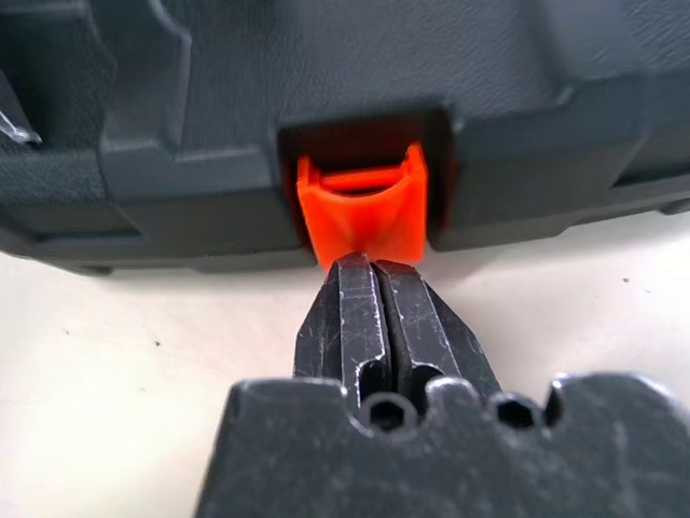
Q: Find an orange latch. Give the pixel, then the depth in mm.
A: (362,208), 88 mm
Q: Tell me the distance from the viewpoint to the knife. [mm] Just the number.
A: not in view
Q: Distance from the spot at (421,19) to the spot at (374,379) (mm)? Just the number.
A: 70
